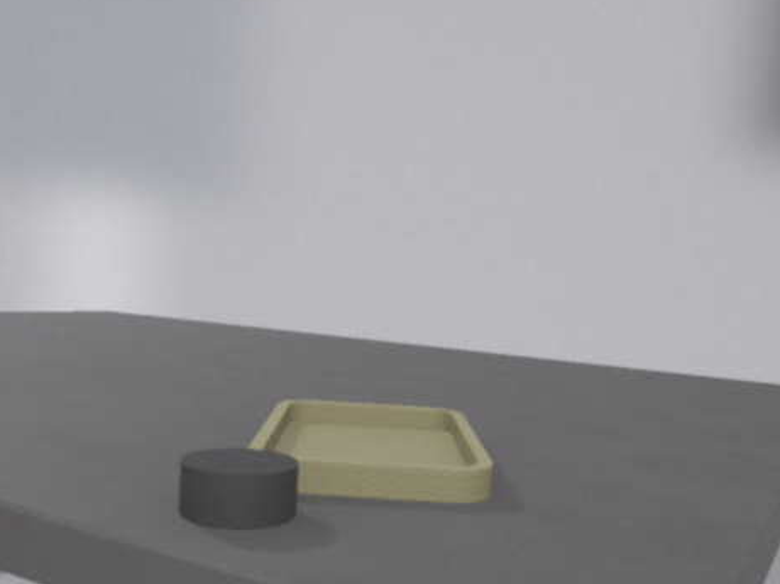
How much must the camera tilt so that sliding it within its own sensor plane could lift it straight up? 1°
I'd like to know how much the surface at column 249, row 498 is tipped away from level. 90°
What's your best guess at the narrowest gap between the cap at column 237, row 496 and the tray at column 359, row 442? 1.5 centimeters
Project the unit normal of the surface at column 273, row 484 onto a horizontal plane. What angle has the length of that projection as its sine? 90°
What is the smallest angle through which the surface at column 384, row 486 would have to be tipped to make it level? 90°
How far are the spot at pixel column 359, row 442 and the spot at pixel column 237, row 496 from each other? 17.8 centimeters
